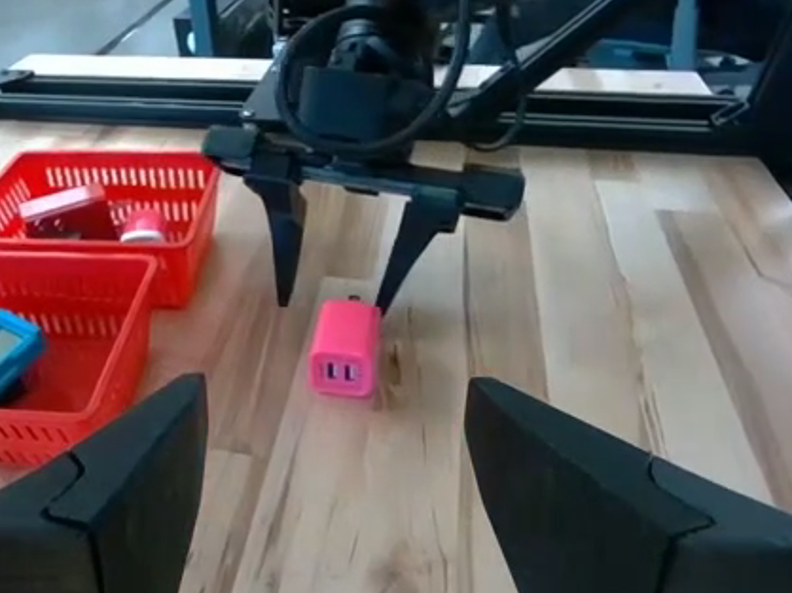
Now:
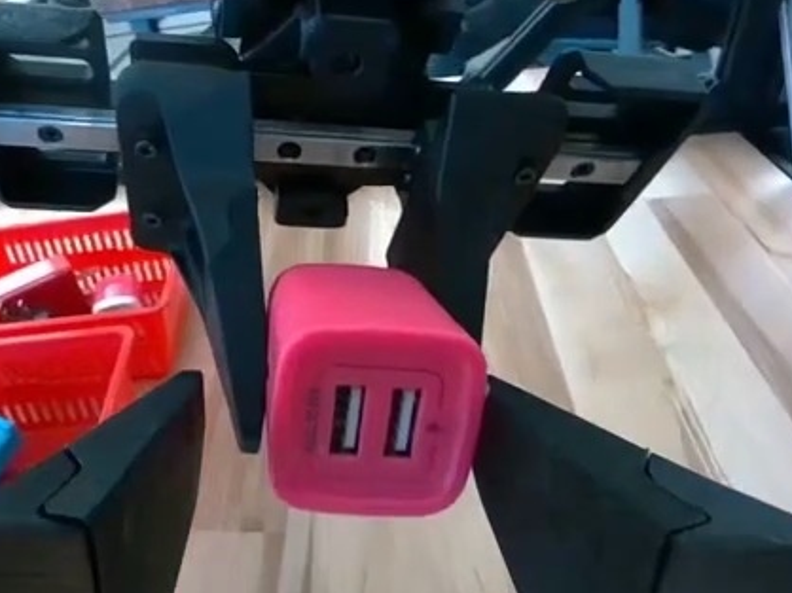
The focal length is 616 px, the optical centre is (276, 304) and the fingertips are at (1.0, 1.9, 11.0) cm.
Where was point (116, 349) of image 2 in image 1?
[140, 277]
